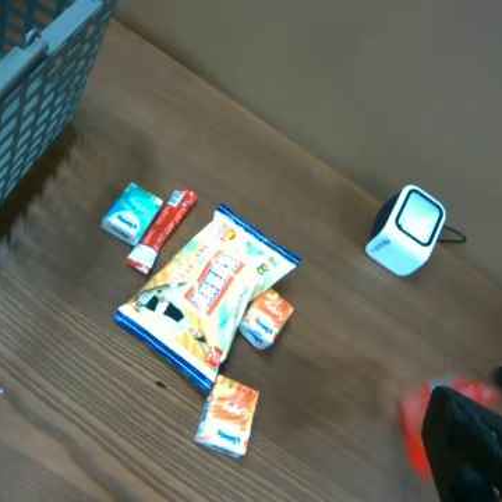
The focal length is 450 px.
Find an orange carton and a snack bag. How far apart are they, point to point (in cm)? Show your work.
Orange carton: at (230, 406), depth ~ 50.0 cm
Snack bag: at (184, 313), depth ~ 53.8 cm
Offset across the image ~ 11.1 cm
Depth offset = 53.8 - 50.0 = 3.8 cm
Straight-line distance = sqrt(offset across the image**2 + depth offset**2) = sqrt(11.1**2 + 3.8**2) = 11.7 cm
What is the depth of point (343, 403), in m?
0.59
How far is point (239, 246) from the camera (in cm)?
59.4
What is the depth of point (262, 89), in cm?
79.0
